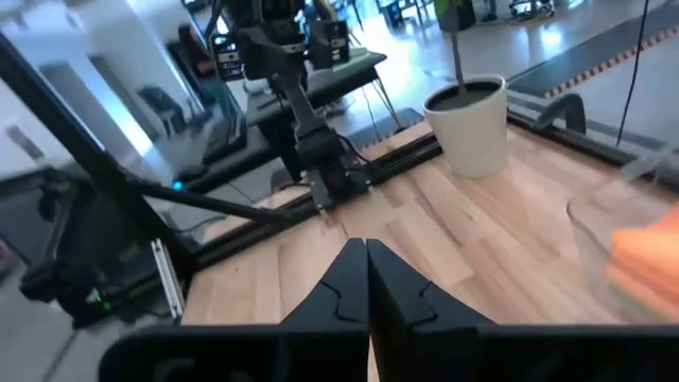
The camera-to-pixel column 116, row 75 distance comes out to 355.1 centimetres.
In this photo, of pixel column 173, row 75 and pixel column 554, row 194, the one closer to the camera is pixel column 554, row 194.
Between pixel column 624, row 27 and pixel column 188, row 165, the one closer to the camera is pixel column 188, row 165.
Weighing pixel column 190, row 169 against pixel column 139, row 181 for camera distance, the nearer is pixel column 139, row 181.
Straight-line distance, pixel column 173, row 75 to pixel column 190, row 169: 325.9 centimetres.
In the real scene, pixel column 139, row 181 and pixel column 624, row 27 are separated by 398.9 centimetres, point to point.
